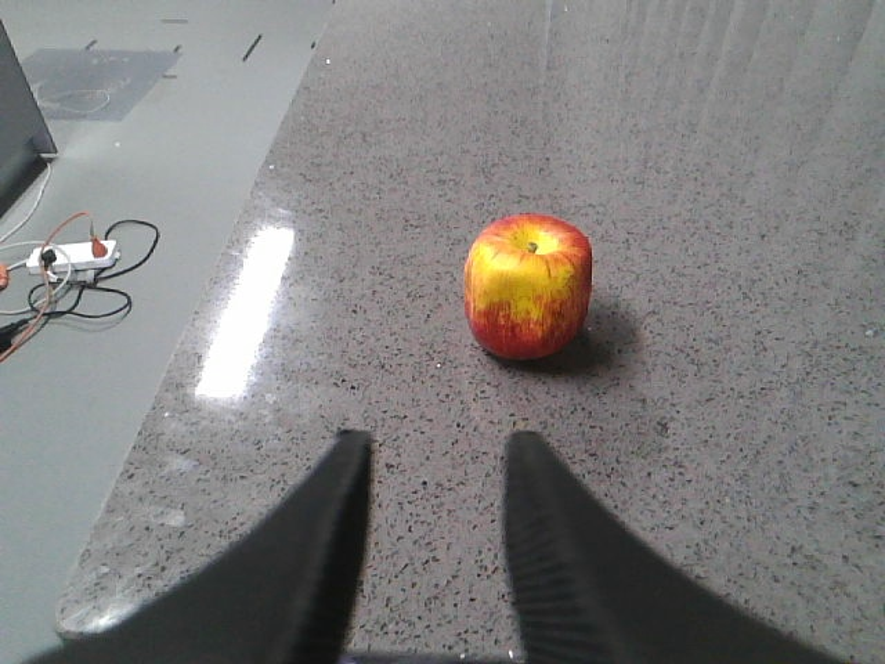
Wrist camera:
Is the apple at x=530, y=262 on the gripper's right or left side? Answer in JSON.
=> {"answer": "right"}
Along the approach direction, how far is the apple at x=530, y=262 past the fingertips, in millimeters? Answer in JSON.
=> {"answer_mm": 216}
